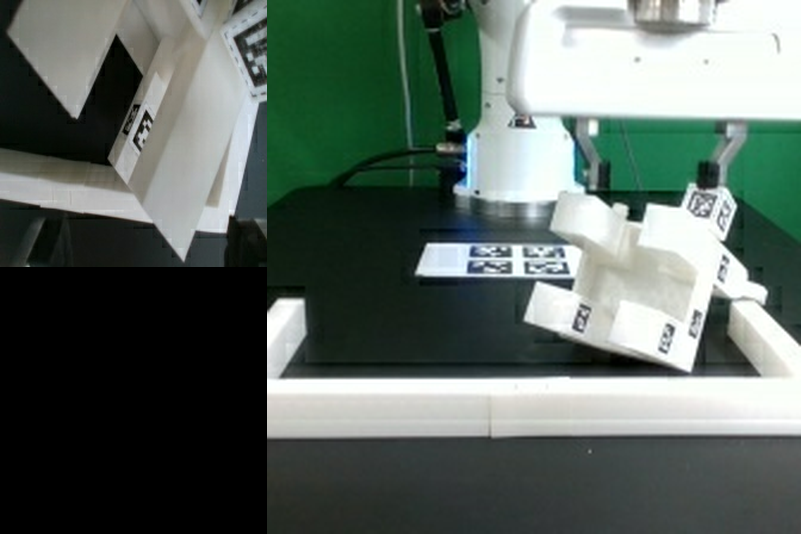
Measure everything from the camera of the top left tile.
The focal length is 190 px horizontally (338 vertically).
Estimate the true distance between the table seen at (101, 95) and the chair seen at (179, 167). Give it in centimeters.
Estimated: 13.7cm.
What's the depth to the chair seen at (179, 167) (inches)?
Roughly 3.8in from the viewpoint.
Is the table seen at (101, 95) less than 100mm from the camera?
No
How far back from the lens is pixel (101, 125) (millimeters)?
Maybe 223mm.
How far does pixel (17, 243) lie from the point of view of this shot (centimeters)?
Somewhere near 26.4cm.
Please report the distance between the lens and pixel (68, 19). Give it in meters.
I'd estimate 0.080m.
